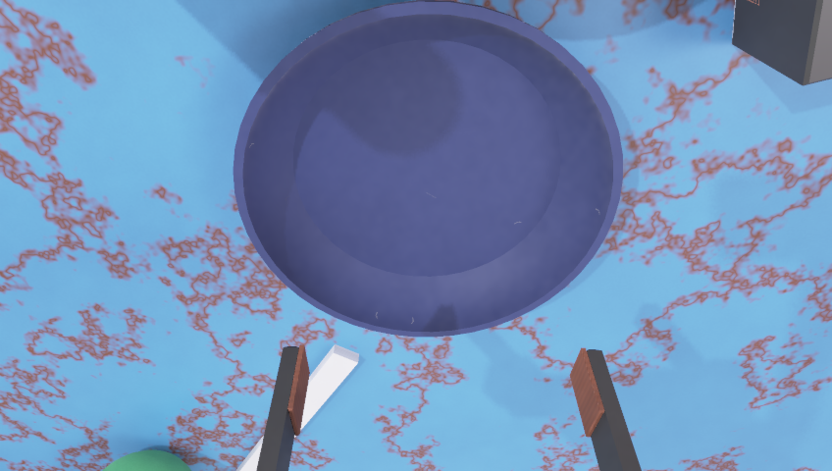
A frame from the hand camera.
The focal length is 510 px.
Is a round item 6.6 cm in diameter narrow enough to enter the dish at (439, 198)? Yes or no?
yes
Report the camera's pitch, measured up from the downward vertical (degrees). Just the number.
36
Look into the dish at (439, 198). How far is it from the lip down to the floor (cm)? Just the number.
1.8
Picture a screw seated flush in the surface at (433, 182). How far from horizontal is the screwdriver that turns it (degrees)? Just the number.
90
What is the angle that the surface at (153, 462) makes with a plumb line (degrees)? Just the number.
25
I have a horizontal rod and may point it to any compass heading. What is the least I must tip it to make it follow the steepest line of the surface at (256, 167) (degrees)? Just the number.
64
